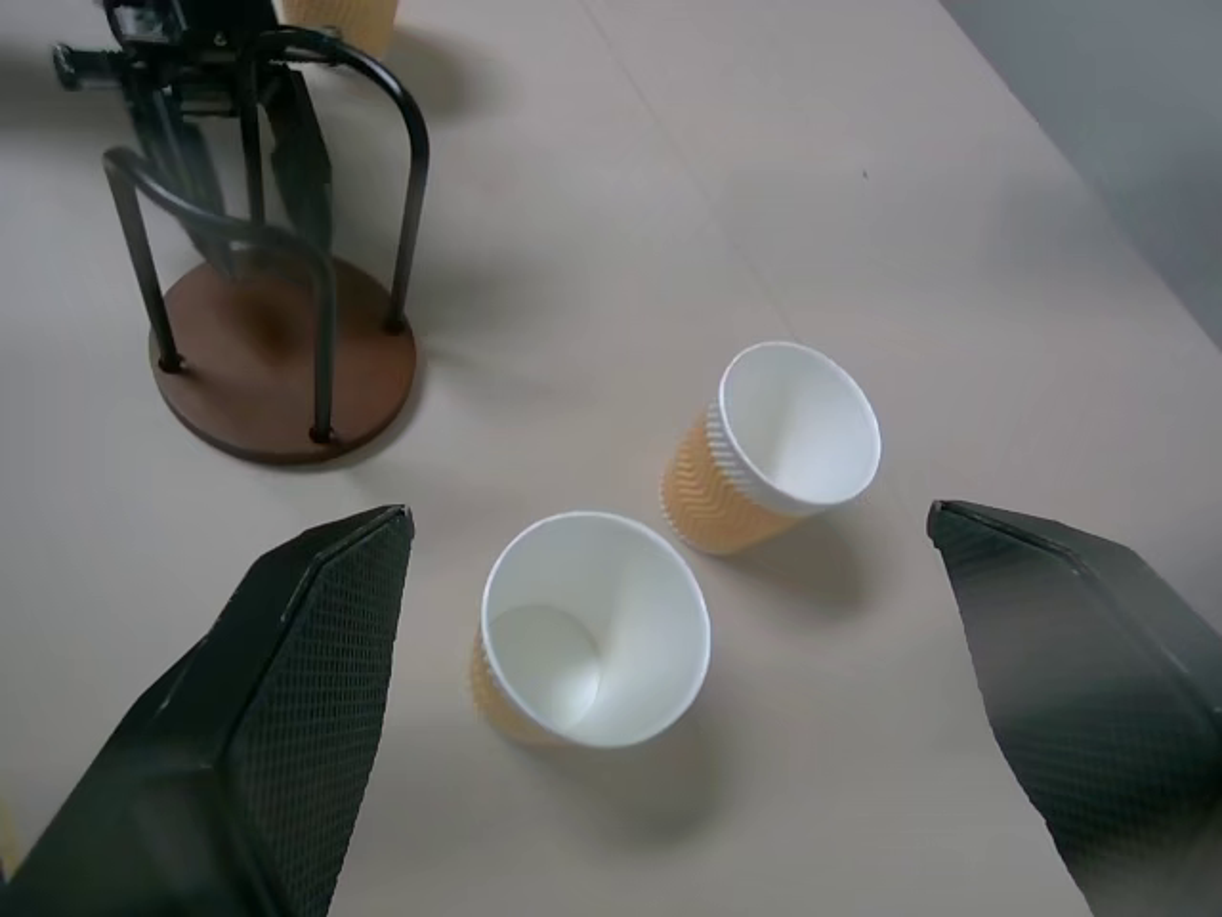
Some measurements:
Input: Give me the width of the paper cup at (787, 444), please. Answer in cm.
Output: 6.9
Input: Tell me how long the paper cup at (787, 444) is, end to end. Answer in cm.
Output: 10.2
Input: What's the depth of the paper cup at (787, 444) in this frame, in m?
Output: 0.354
